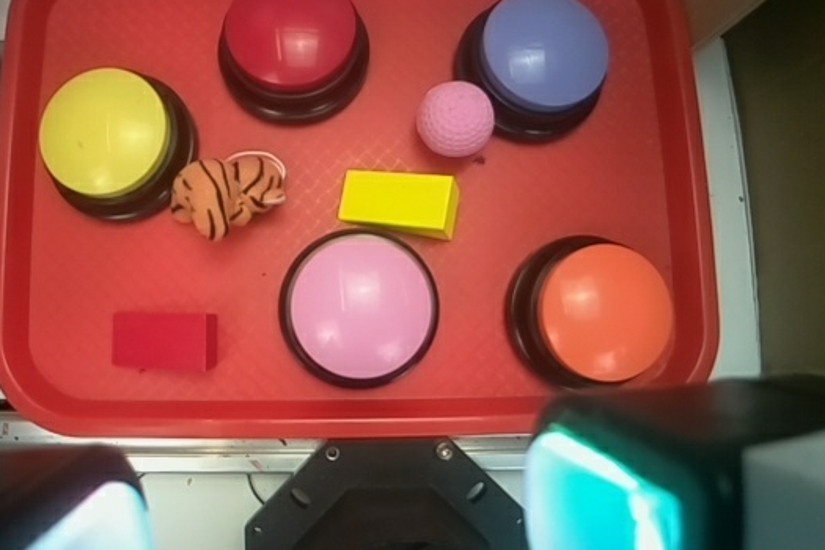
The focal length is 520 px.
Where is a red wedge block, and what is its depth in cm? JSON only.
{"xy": [167, 340], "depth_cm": 27.5}
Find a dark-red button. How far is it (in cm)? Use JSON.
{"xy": [293, 35], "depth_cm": 26.8}
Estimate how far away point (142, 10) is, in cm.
30.5
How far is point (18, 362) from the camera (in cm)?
27.9
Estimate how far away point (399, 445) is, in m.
0.275
